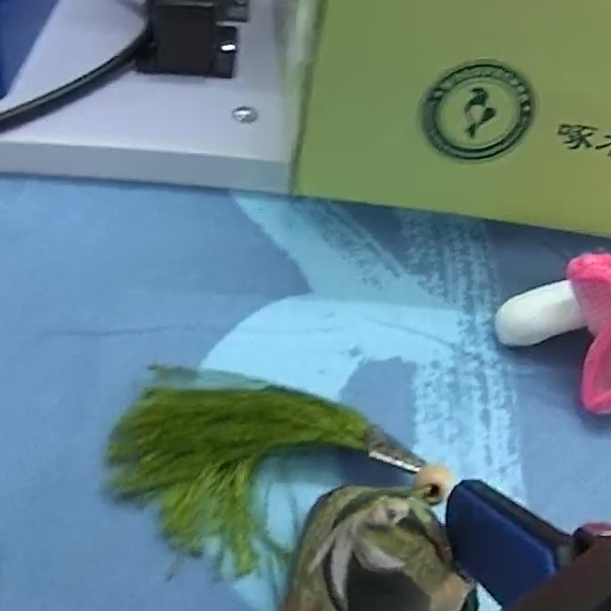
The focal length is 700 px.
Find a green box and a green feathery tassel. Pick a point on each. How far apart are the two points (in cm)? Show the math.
Green box: pixel (449, 78), depth ≈ 17.8 cm
Green feathery tassel: pixel (195, 437), depth ≈ 17.1 cm
Offset in the image plane ≈ 11.8 cm
Depth offset = 17.8 - 17.1 = 0.7 cm
Straight-line distance = √(offset in the image plane² + depth offset²) = √(11.8² + 0.7²) = 11.8 cm
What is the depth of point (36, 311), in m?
0.197
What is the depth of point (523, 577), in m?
0.103
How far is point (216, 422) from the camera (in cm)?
17.3
